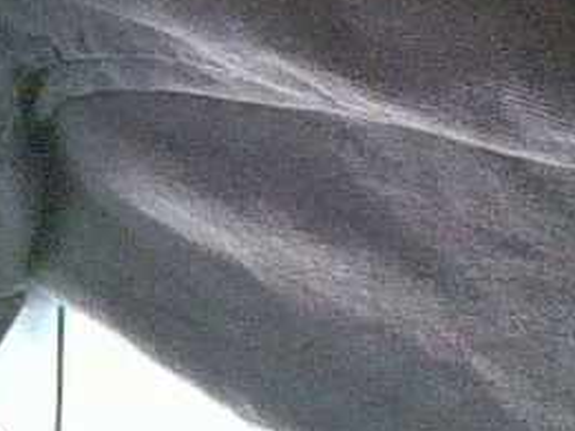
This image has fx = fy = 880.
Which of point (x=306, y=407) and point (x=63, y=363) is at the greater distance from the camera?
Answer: point (x=63, y=363)
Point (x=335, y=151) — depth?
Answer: approximately 0.194 metres
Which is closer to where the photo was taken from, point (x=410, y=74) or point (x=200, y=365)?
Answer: point (x=410, y=74)
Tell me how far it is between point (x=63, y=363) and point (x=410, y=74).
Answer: approximately 0.203 metres
